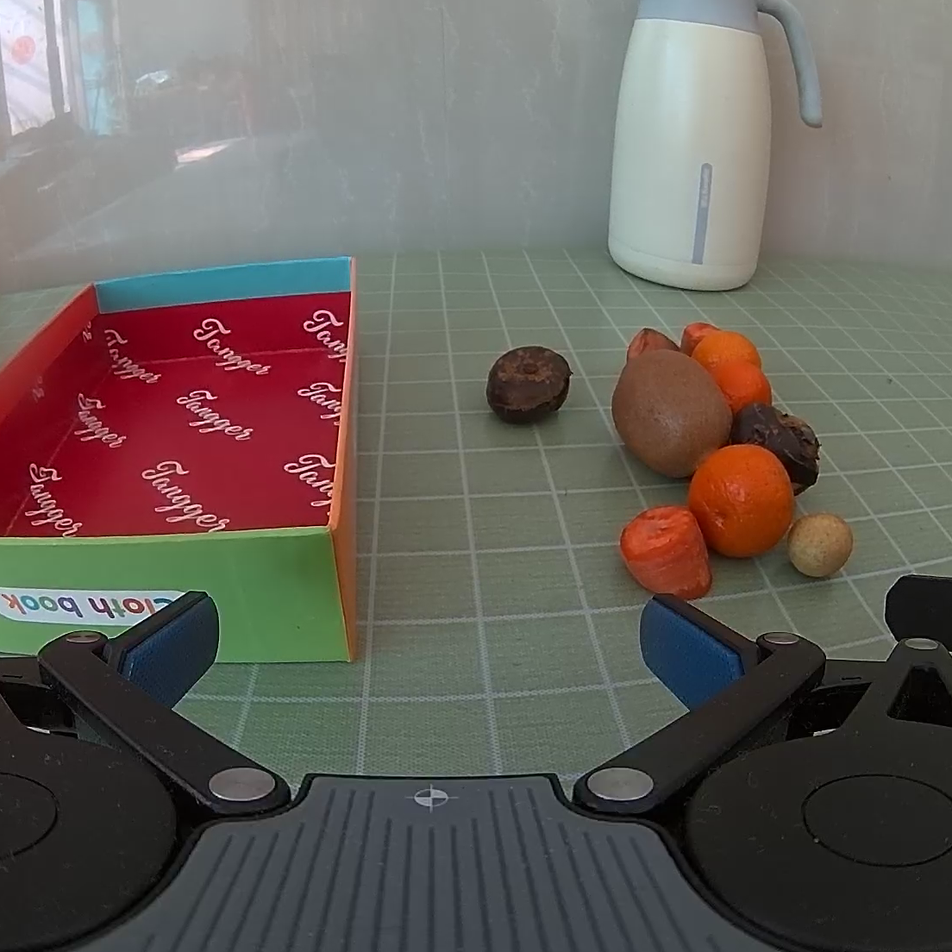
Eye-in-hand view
Moving the box at 165,444 toward the jug: is that a move to the left or to the right in this view? Return JSON.
Answer: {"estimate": "right"}
In the frame, is the dark wrinkled fruit at 529,382 to the right or to the left of the brown kiwi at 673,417? Return JSON.
Answer: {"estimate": "left"}
To put the jug at the dark wrinkled fruit at 529,382, which way in the frame must it move? Answer with up or down. Return JSON.
Answer: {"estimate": "down"}
Relative to the orange fruit at 741,499, tell me if the dark wrinkled fruit at 529,382 is right or left in the image. Return JSON.
Answer: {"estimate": "left"}
